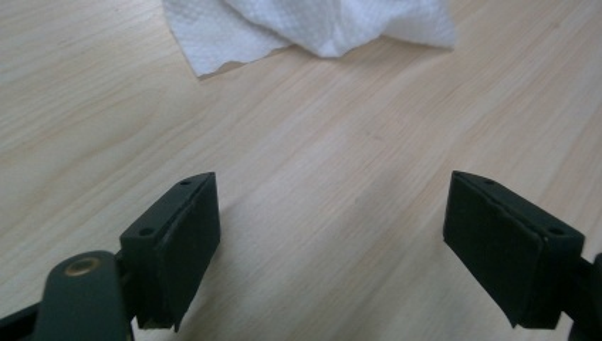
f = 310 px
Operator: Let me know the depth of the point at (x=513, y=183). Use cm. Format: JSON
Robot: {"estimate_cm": 13.1}
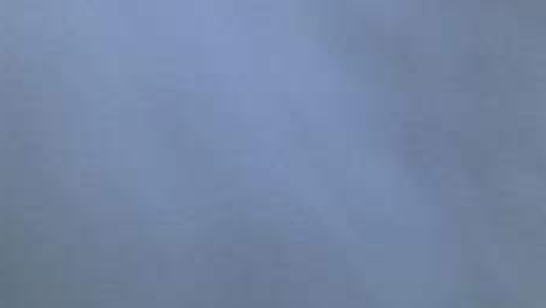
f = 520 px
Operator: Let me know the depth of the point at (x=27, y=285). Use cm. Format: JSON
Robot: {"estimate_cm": 7.9}
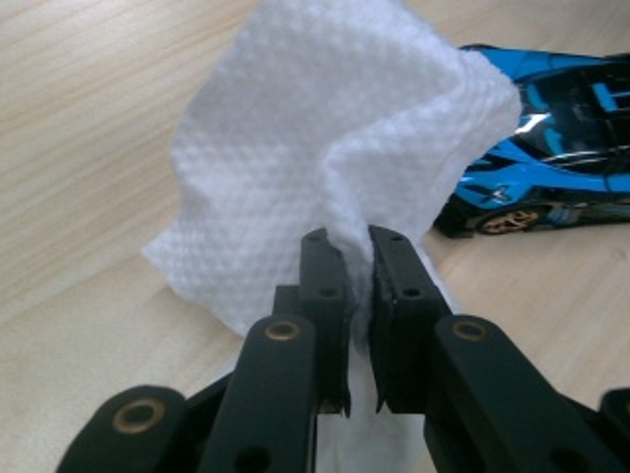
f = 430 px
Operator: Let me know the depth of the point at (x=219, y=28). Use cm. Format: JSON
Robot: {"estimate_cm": 17.2}
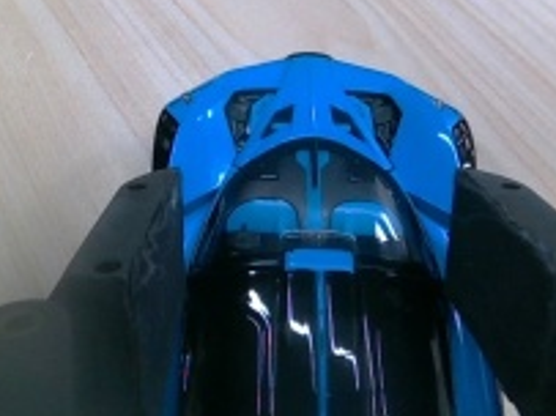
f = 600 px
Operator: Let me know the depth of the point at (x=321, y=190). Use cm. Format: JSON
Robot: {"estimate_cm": 10.3}
